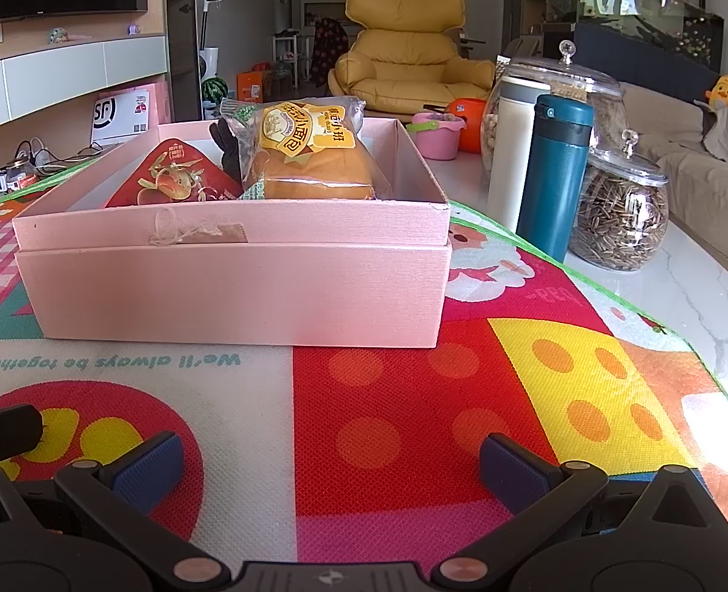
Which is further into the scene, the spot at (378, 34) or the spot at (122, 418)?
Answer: the spot at (378, 34)
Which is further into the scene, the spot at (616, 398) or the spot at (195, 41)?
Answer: the spot at (195, 41)
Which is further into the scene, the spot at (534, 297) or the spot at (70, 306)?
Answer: the spot at (534, 297)
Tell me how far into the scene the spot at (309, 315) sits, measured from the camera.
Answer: 19.0 cm
